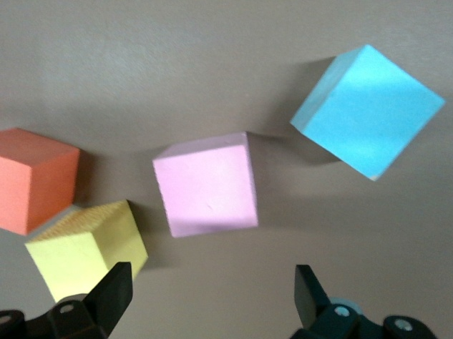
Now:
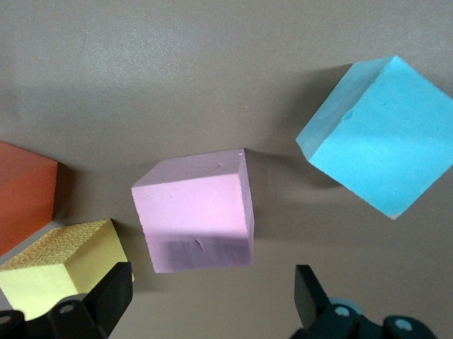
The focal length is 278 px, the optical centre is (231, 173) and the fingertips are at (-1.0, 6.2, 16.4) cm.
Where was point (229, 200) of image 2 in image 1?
[236, 168]
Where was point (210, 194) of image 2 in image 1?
[221, 163]
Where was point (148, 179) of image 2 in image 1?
[166, 155]
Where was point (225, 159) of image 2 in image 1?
[231, 137]
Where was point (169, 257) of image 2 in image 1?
[185, 221]
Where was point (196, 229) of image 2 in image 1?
[208, 194]
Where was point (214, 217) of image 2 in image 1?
[224, 183]
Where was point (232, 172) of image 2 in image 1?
[238, 144]
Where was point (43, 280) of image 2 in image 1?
[72, 249]
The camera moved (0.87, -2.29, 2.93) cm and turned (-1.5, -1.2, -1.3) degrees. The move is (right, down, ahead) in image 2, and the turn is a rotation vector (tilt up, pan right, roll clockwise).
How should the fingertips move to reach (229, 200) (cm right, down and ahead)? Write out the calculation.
In image 1: (236, 168)
Lens distortion: small
Without the rotation = (236, 168) rotated by (1.5, 1.2, 1.3) degrees = (242, 161)
Shift in y = 161 - 200 = -39 px
Pixels from centre = 161 - 173 = -12 px
Depth = (focal length * move down - pixels from centre * move ahead) / shift = (278 * (-2.29) - (-12) * 2.93) / (-39) = (-636.62 - (-35.16)) / (-39) = -601.46 / (-39) = 15.4 cm
Right of the camera = (x - centre x) * depth / focal length = (229 - 231) * 15.4 / 278 = -0.1 cm
Down from the camera = (y - centre y) * depth / focal length = (200 - 173) * 15.4 / 278 = 1.5 cm
From the fingertips = (right, down, depth) - fingertips = (-0.1, 1.5, 15.4) - (-1.0, 6.2, 16.4) = (0.9, -4.7, -1.0) cm
Between the fingers? no
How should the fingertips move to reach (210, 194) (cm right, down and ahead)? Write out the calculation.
In image 1: (221, 163)
Lens distortion: small
Without the rotation = (221, 163) rotated by (1.5, 1.2, 1.3) degrees = (227, 156)
Shift in y = 156 - 194 = -38 px
Pixels from centre = 156 - 173 = -17 px
Depth = (focal length * move down - pixels from centre * move ahead) / shift = (278 * (-2.29) - (-17) * 2.93) / (-38) = (-636.62 - (-49.81)) / (-38) = -586.81 / (-38) = 15.4 cm
Right of the camera = (x - centre x) * depth / focal length = (210 - 231) * 15.4 / 278 = -1.2 cm
Down from the camera = (y - centre y) * depth / focal length = (194 - 173) * 15.4 / 278 = 1.2 cm
From the fingertips = (right, down, depth) - fingertips = (-1.2, 1.2, 15.4) - (-1.0, 6.2, 16.4) = (-0.2, -5.0, -1.0) cm
Between the fingers? no
